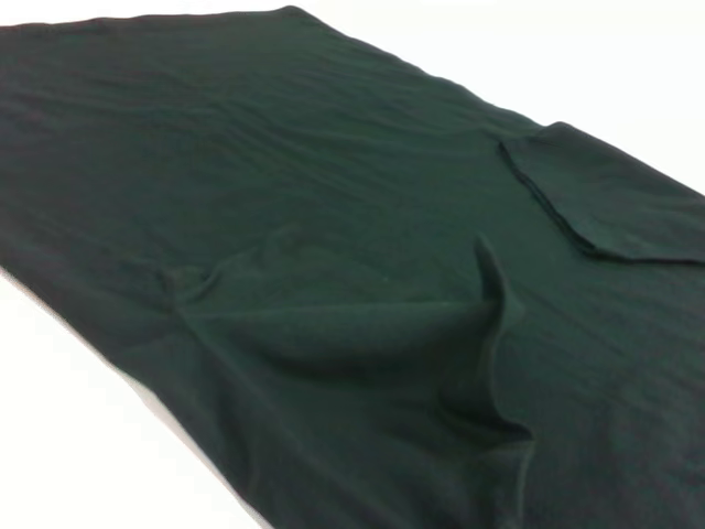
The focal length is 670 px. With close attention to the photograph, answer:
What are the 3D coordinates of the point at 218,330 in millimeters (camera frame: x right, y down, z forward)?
(-59, 29, 313)

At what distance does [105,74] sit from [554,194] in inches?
14.64

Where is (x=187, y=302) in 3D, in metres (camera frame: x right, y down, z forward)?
(-0.077, 0.017, 0.329)

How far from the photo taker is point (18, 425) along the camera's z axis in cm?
25.5

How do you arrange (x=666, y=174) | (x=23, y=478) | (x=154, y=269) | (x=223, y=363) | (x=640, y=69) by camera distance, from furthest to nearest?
(x=640, y=69)
(x=666, y=174)
(x=154, y=269)
(x=223, y=363)
(x=23, y=478)

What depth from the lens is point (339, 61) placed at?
683 mm

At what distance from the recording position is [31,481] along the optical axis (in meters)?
0.24

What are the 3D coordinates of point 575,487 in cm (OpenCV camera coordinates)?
(9.3, 8.8, 27.2)

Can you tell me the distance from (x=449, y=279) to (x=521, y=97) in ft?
1.24

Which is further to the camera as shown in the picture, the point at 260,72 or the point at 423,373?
the point at 260,72

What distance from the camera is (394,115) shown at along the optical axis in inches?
23.07

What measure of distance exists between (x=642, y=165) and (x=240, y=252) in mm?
364

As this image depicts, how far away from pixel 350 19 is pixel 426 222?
48.7cm

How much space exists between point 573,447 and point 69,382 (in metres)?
0.21

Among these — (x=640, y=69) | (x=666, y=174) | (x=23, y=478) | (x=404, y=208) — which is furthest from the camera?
(x=640, y=69)

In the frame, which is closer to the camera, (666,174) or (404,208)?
(404,208)

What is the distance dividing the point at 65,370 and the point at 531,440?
0.20 meters

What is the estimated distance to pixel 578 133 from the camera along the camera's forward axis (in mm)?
585

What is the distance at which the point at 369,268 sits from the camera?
38.3 cm

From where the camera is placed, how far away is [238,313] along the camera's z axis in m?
0.33

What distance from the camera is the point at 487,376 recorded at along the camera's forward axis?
31.3cm

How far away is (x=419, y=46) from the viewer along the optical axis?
784 mm
